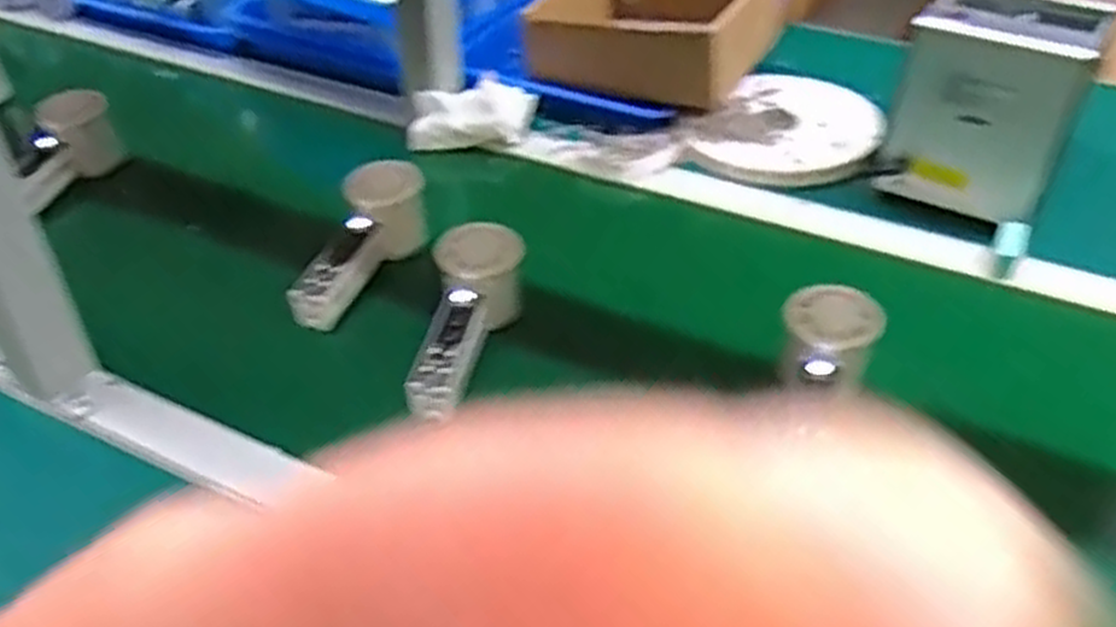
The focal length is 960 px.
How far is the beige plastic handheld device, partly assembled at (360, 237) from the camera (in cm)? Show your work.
Opposite edges: (409, 162), (323, 332)
Real span ≈ 14.7 cm
Apparent span = √((409 - 323)² + (332 - 162)²) = 191 px
Depth = focal length × real span / apparent span = 960 × 14.7 / 191 = 73.9 cm
